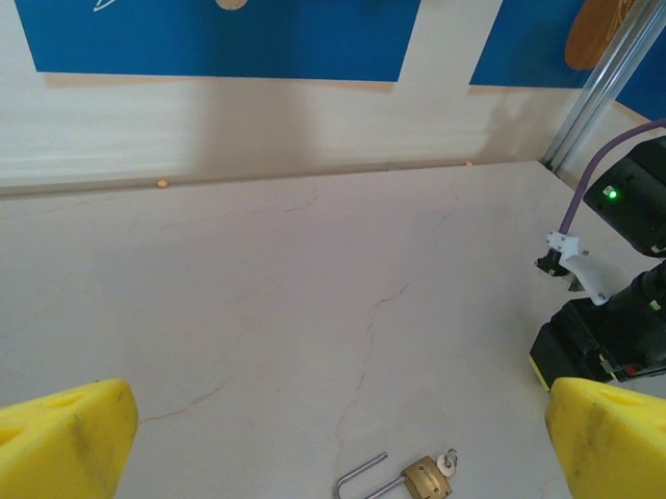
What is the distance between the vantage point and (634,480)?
68 millimetres

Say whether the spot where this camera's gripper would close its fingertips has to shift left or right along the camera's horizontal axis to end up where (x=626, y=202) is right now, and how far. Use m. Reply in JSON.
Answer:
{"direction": "right", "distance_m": 0.207}

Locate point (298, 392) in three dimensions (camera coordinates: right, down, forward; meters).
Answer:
(-0.030, 0.121, 0.344)

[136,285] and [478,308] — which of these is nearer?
[136,285]

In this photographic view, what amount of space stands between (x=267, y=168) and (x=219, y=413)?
0.350 meters

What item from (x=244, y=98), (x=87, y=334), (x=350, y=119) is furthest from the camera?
(x=350, y=119)

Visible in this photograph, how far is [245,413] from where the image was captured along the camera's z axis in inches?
12.73

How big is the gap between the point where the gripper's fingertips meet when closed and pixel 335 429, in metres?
0.258

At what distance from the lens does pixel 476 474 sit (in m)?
0.321

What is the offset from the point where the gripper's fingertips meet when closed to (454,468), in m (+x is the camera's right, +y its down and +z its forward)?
(0.093, 0.138, 0.225)

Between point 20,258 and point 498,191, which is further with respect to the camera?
point 498,191

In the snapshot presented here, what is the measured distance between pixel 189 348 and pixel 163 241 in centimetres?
13.9

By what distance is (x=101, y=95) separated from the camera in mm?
432

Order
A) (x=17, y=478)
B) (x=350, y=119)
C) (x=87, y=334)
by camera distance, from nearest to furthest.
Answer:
(x=17, y=478), (x=87, y=334), (x=350, y=119)

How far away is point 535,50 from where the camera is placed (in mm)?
607

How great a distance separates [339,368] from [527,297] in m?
0.255

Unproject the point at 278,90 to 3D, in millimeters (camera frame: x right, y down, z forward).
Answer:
(-68, -195, 503)

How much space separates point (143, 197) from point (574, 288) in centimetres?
47.4

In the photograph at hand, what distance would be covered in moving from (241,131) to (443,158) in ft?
1.134

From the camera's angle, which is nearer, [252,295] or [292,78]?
[252,295]

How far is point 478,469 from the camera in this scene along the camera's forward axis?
32.4cm

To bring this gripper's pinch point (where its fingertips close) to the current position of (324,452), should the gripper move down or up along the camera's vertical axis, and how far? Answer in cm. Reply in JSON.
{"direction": "down", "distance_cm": 12.2}

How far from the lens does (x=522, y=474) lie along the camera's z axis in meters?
0.328

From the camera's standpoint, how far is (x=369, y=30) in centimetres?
49.3

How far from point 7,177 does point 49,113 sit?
9.4 centimetres

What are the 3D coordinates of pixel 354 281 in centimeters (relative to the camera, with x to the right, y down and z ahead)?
(2.3, 3.5, 45.0)

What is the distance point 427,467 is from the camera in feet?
1.004
